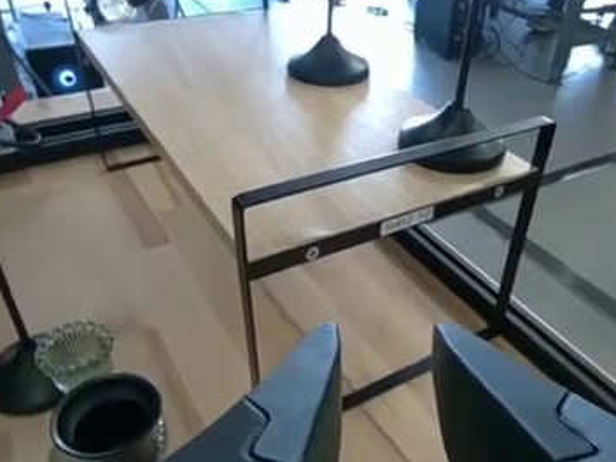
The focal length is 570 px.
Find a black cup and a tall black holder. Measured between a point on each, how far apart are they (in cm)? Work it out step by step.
Black cup: at (107, 415), depth ≈ 18.5 cm
Tall black holder: at (454, 121), depth ≈ 34.9 cm
Offset in the image plane ≈ 19.7 cm
Depth offset = 34.9 − 18.5 = 16.4 cm
Straight-line distance = √(offset in the image plane² + depth offset²) = √(19.7² + 16.4²) = 25.6 cm
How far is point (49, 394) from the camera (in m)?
0.37
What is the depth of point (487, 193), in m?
0.34
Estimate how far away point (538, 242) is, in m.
2.01
